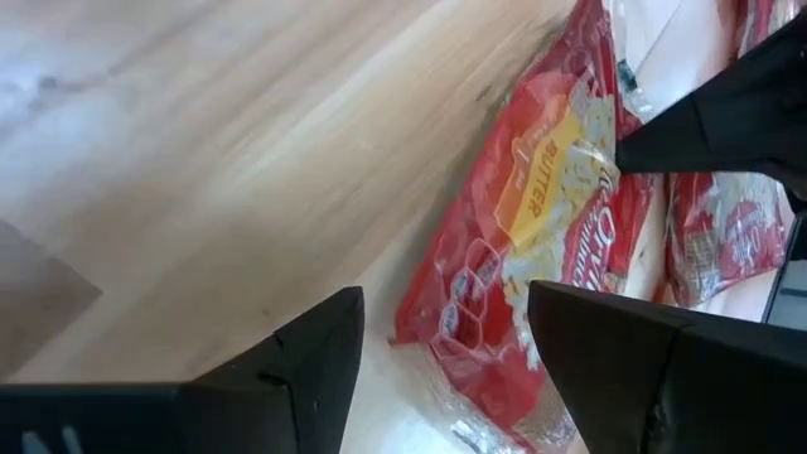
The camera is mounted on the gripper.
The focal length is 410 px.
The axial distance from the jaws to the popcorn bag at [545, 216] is 5 cm.
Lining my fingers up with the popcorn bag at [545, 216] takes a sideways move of 4 cm right.
